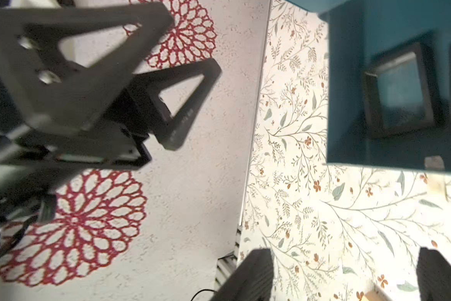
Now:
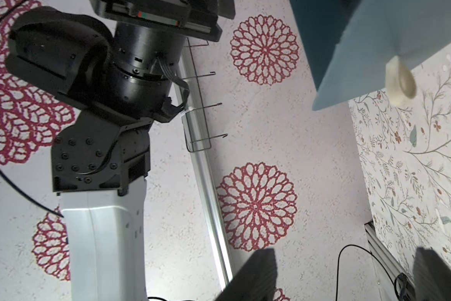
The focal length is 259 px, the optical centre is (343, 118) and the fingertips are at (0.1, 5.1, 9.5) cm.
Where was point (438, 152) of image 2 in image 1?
[362, 212]
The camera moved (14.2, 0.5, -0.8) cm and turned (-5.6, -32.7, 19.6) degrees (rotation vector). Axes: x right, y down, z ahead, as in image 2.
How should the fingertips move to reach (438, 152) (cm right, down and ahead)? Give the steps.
Same point in image 1: (362, 212)
Lens distortion: small
With the camera's turn undone = (362, 212) rotated by (5.6, 32.7, -19.6) degrees = (569, 162)
Parallax in x = 569 − 438 = 131 px
Pixels from centre = 569 − 343 = 226 px
Depth = (focal length × move right − pixels from centre × move ahead) ÷ parallax = (259 × 14.2 − 226 × (-0.8)) ÷ 131 = (3677.8 − (-180.8)) ÷ 131 = 3858.6 ÷ 131 = 29.5 cm
Right of the camera ≈ 10.9 cm
Down from the camera ≈ 3.6 cm
From the fingertips = (right, down, depth) − fingertips = (10.9, 3.6, 29.5) − (0.1, 5.1, 9.5) = (10.8, -1.5, 20.0) cm
Would the fingertips close on that exact spot? no
